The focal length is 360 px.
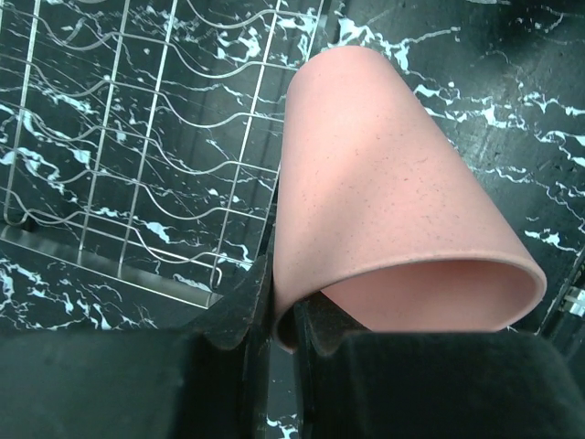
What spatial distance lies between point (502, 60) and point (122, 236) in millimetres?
371

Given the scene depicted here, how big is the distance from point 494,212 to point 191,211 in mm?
281

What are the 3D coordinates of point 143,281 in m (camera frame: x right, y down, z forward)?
(-0.142, 0.059, 0.357)

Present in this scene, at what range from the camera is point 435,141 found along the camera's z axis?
121mm

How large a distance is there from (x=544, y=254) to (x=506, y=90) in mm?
135

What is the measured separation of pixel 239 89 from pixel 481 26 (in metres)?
0.202

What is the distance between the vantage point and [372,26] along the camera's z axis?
0.965 ft

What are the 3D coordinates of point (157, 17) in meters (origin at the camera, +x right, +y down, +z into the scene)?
(-0.118, -0.188, 0.327)

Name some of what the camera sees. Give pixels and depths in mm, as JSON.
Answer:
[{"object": "salmon-red tumbler", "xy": [384, 192], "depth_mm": 102}]

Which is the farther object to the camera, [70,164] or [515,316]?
[70,164]

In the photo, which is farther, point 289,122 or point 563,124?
point 563,124

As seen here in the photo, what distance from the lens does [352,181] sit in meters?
0.109

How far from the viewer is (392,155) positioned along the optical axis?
11.1cm

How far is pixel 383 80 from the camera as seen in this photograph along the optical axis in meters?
0.149

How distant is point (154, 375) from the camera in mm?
32

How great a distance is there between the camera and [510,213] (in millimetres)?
289

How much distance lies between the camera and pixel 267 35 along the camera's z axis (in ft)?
1.019

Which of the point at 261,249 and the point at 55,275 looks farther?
the point at 55,275
